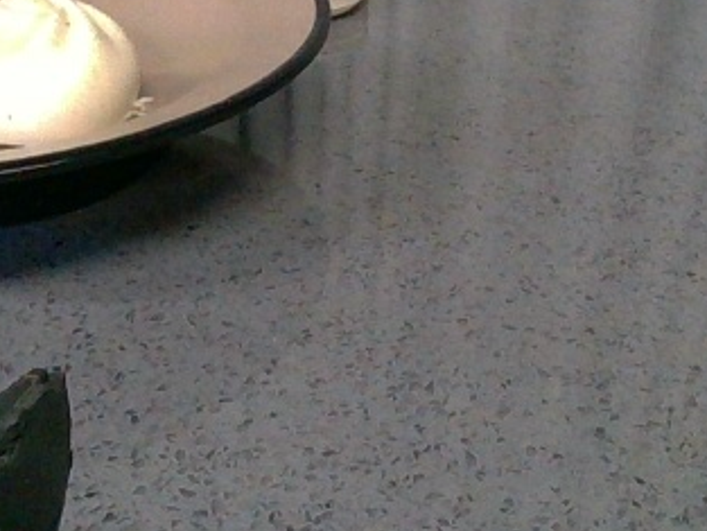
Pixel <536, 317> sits 24.1 centimeters from the camera.
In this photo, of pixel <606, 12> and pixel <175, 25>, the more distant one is pixel <606, 12>.
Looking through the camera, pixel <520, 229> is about 27.7 centimeters away.
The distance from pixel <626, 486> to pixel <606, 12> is 31.6 centimeters.
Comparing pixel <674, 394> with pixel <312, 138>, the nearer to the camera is pixel <674, 394>.
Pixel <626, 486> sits 19.4 centimeters from the camera.
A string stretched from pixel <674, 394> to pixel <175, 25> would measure 22.0 centimeters.
